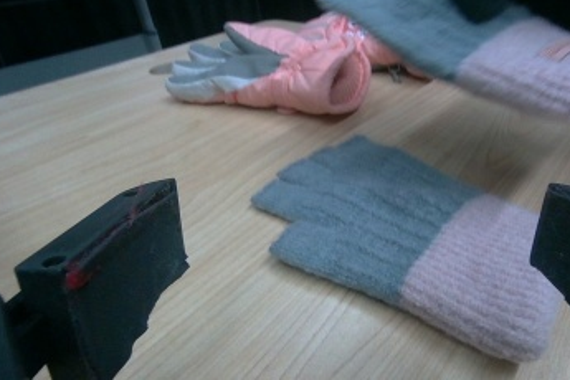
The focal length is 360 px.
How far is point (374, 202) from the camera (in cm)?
19.4
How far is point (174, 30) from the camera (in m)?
1.439
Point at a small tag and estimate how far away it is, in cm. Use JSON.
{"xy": [555, 53], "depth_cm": 16.9}
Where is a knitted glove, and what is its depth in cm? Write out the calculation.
Position in the image: (400, 233)
Edge pixels: (280, 178), (557, 303)
Size in pixels = √((557 - 280)² + (303 - 178)²) = 304 px
Physical size ≈ 15.3 cm
Depth = focal length × physical size / size in pixels = 360 × 15.3 / 304 = 18.1 cm
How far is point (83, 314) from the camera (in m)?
0.058
